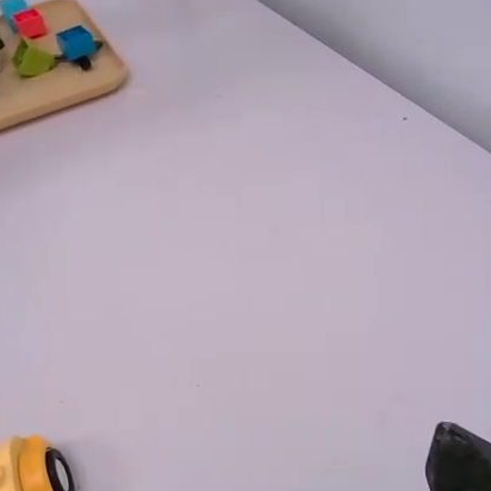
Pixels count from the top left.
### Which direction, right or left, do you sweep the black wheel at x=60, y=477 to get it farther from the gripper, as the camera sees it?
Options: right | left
left

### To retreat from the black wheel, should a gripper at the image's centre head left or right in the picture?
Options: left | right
right

